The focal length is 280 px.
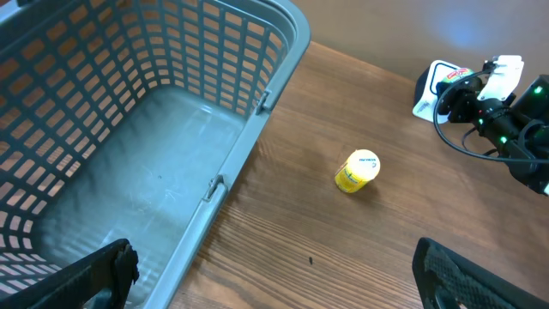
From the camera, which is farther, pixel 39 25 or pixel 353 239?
pixel 353 239

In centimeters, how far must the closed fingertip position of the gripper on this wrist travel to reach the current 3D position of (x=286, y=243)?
42.0

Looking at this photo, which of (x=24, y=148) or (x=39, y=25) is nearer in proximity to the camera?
(x=39, y=25)

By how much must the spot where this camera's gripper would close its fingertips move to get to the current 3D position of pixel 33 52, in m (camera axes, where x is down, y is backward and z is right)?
(-0.152, -0.222, -0.277)

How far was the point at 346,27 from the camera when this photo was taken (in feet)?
2.305

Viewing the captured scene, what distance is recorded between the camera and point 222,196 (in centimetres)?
23.0

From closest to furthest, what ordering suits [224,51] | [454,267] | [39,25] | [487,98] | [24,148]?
[454,267] < [39,25] < [24,148] < [224,51] < [487,98]

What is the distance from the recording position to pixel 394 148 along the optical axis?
24.82 inches

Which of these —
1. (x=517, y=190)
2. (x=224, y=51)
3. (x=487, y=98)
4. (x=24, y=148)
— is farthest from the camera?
(x=517, y=190)

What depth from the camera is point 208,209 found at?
22.1cm

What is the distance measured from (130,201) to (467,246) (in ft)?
2.092

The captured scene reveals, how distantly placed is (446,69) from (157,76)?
647mm

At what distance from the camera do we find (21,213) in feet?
1.240

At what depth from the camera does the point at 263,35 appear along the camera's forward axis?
0.392 meters

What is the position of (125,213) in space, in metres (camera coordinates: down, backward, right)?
(0.094, -0.446, -0.241)

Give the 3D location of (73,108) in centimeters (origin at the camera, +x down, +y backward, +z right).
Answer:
(-6.7, -39.6, -29.0)

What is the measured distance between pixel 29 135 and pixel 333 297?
19.81 inches

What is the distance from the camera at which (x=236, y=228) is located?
1.616ft

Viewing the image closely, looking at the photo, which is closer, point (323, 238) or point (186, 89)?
point (323, 238)

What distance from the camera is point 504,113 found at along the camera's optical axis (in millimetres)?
468

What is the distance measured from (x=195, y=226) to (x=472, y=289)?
184 mm

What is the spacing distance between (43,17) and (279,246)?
0.454 meters

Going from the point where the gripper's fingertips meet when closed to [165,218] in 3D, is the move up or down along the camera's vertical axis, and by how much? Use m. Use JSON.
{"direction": "down", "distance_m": 0.070}

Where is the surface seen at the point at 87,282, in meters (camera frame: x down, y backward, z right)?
(0.033, -0.072, -0.049)

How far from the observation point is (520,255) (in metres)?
0.558

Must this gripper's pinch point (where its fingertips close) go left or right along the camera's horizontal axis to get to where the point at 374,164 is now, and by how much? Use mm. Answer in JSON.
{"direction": "right", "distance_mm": 176}

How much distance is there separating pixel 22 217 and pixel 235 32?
397 millimetres
